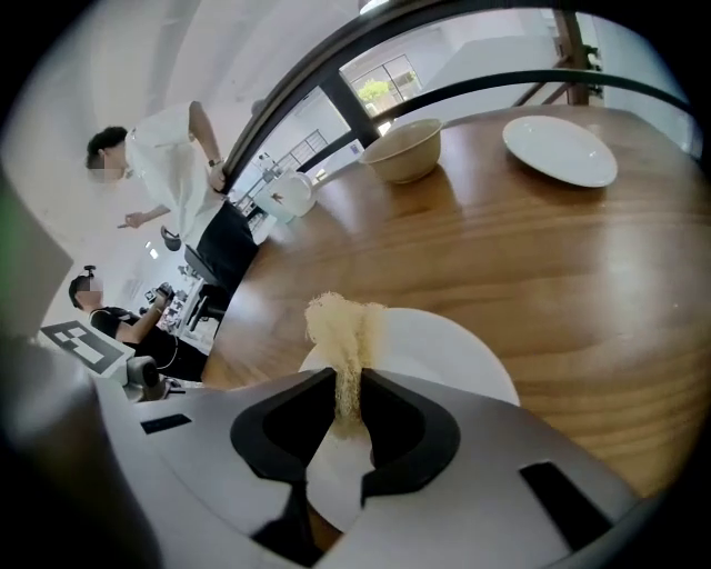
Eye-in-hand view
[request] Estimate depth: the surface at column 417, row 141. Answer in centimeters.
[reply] 18
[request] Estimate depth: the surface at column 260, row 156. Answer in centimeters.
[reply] 335
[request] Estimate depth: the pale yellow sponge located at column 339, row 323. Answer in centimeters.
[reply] 11
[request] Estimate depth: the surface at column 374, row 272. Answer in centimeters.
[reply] 15
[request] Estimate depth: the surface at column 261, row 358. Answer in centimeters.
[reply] 19
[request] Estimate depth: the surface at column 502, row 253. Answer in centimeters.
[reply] 9
